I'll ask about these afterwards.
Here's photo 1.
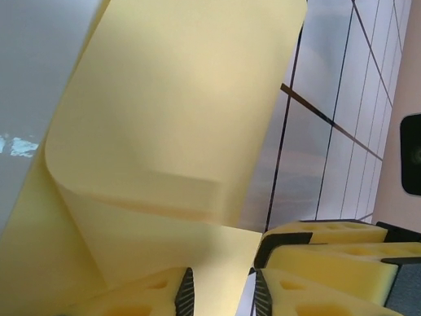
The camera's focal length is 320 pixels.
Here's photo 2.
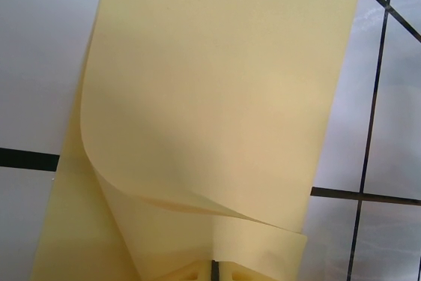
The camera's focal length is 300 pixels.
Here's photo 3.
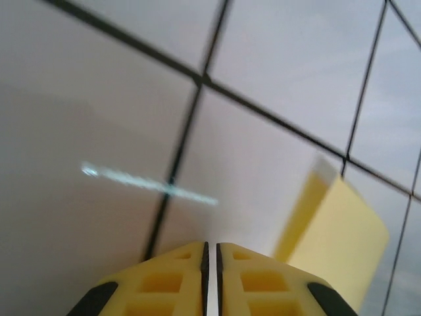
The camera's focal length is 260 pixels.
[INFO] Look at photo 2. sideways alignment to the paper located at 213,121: left by 0.1 cm
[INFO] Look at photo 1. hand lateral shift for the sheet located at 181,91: left by 1.4 cm
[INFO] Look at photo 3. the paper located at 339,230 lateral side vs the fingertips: right
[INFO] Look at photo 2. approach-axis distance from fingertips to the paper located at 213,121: 2.3 cm
